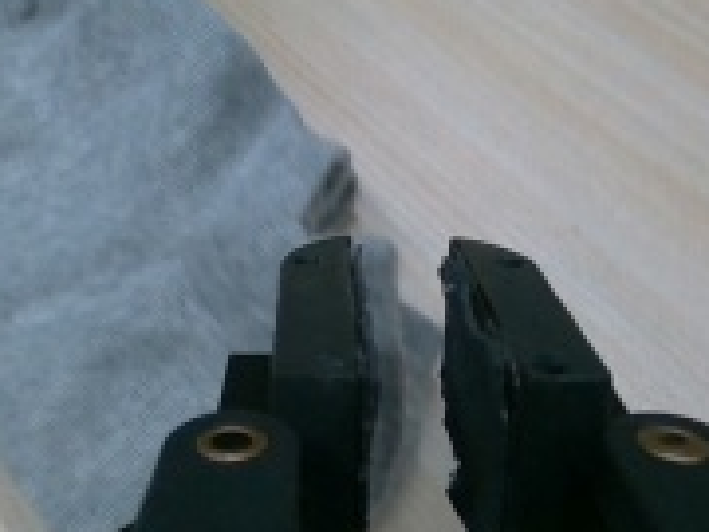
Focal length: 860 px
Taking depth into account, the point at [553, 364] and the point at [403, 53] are 5.5 inches apart.
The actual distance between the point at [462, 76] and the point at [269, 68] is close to 1.7 inches.
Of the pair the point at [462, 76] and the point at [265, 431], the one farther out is the point at [462, 76].
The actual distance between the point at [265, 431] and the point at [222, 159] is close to 4.3 inches.
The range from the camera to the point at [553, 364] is 2.8 inches.
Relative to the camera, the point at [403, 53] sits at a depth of 7.8 inches.
